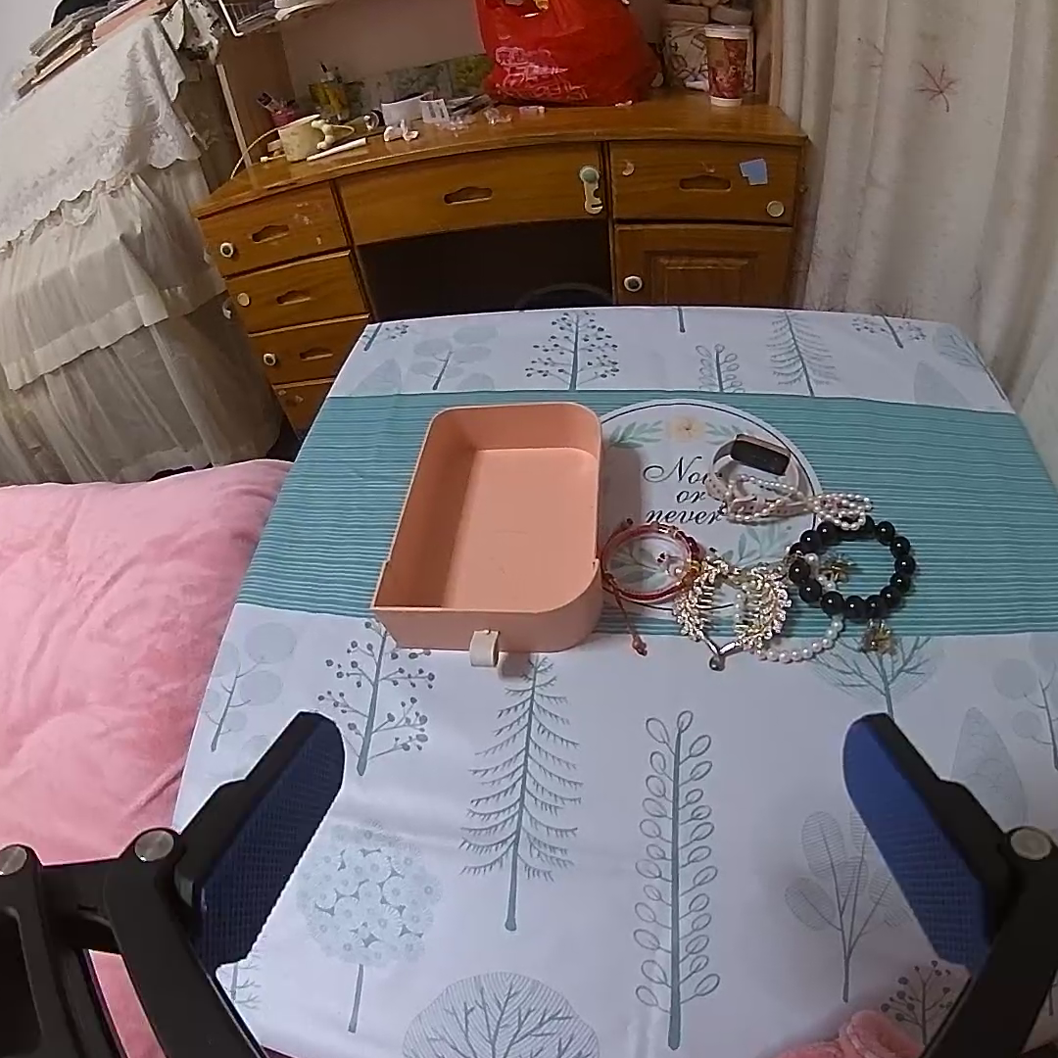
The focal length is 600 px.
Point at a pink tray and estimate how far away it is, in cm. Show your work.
Pixel: (494, 540)
Endpoints: (398, 527), (597, 527)
Size in the image = 597 - 398 = 199 px
Physical size ≈ 13.7 cm
Distance = focal length × physical size / size in the image = 600 × 13.7 / 199 = 41.3 cm
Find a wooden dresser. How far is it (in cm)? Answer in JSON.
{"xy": [673, 195], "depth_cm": 94.3}
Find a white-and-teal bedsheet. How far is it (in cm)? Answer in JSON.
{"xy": [592, 880], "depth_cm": 28.3}
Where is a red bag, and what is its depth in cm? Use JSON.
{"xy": [581, 49], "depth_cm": 83.7}
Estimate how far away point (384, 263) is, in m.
1.122
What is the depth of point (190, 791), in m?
0.311
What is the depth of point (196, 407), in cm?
117.0
